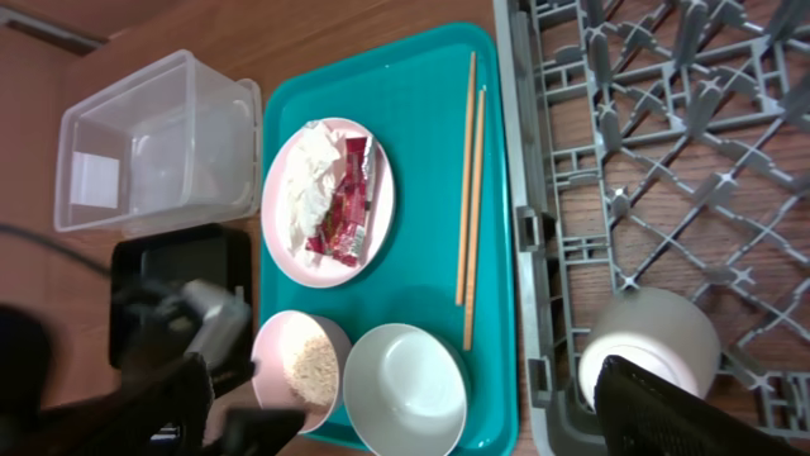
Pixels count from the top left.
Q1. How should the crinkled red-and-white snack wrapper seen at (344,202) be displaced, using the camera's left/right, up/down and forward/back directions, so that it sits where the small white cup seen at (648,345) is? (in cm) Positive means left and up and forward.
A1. (-18.2, -8.5, -21.8)

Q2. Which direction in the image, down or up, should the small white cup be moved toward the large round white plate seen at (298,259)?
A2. up

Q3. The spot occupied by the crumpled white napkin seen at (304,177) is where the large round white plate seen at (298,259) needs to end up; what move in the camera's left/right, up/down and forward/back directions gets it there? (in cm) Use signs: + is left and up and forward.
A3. (-1.3, 9.0, -2.4)

